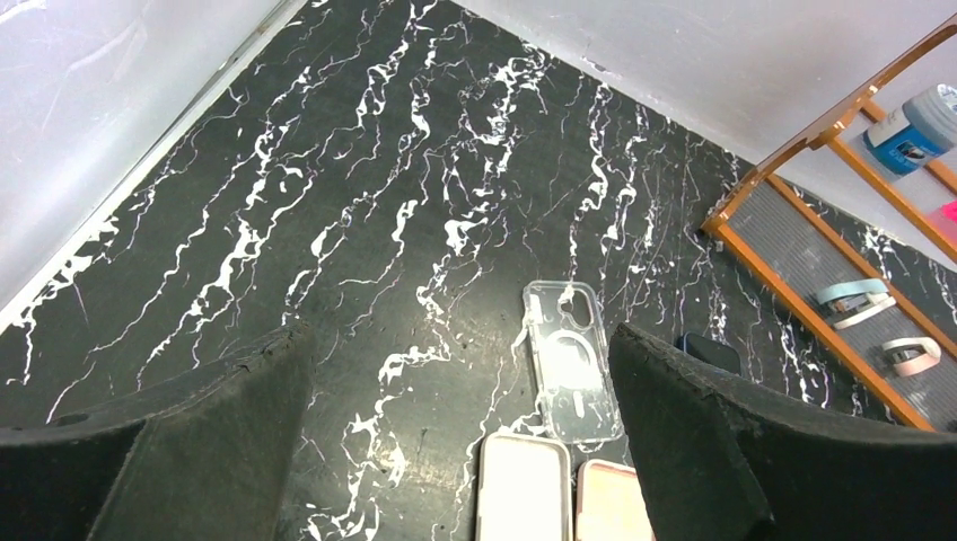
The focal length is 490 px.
Q: If the gripper were to line up with the case located at column 569, row 346, would it shift left or right? Format: JSON
A: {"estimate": "right"}
Q: From the fingertips, how far forward (along the gripper axis) is the case located at column 569, row 346? I need it in mm. Format: JSON
A: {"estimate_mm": 160}
